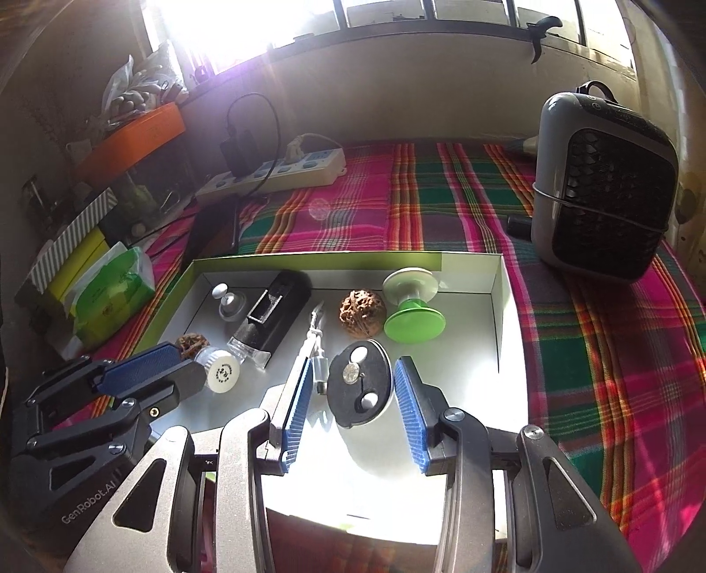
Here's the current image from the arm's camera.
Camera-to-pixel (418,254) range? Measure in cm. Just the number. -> 15.2
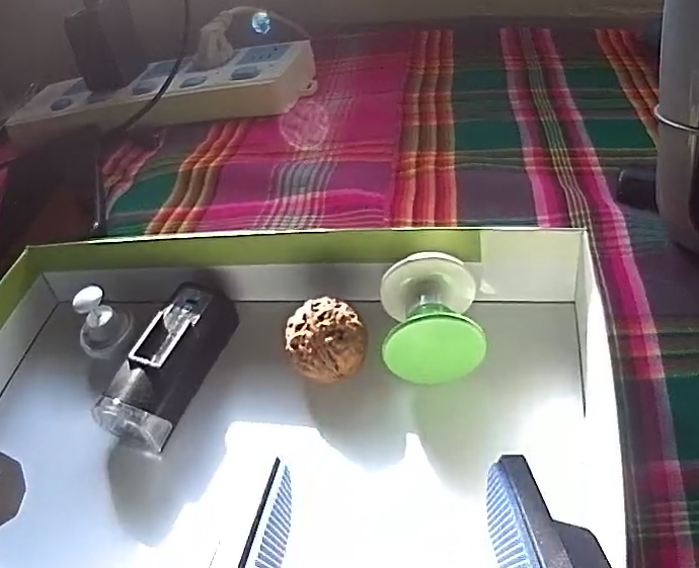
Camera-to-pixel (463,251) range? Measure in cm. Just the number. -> 21.4
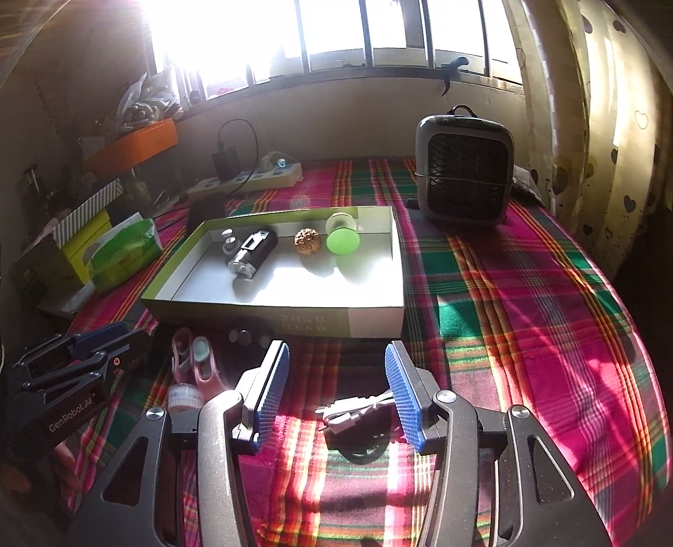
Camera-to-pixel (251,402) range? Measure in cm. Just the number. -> 7.6
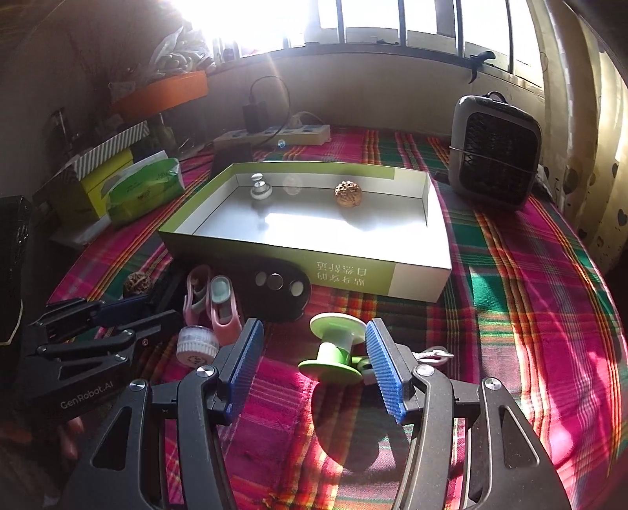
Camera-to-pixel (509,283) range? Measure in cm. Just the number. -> 15.4
